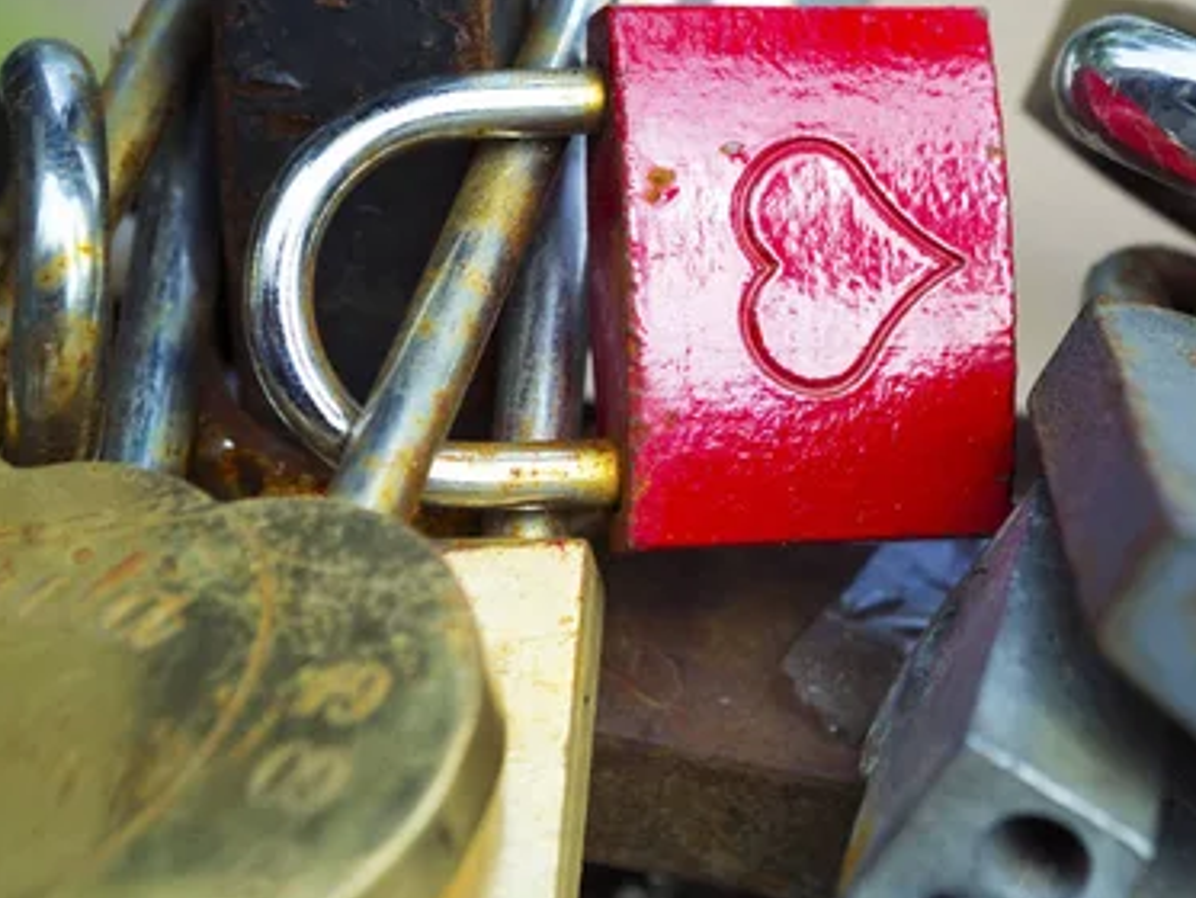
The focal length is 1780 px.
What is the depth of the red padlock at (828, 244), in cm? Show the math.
Endpoints: (794, 5), (794, 544)
Real span ≈ 4.9 cm
Apparent span = 544 − 5 = 539 px
Distance from the camera = focal length × real span ÷ apparent span = 1780 × 4.9 ÷ 539 = 16.2 cm
